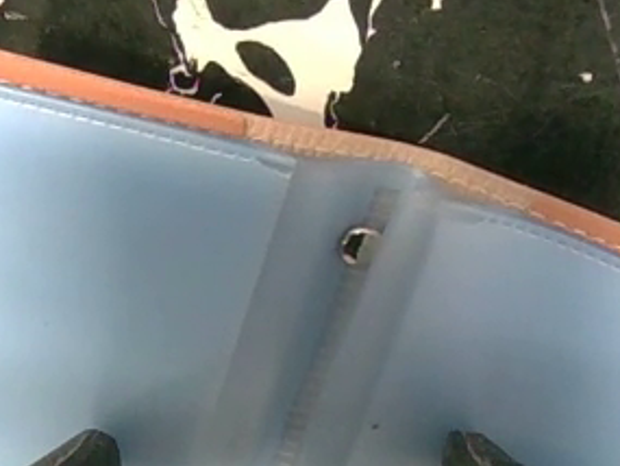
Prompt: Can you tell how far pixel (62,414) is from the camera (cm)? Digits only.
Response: 15.0

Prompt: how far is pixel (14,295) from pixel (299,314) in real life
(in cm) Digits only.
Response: 4.3

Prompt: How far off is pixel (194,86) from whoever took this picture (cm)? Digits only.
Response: 14.2

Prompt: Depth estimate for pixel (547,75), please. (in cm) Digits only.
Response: 12.9

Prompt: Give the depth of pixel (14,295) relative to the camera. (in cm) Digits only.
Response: 14.1

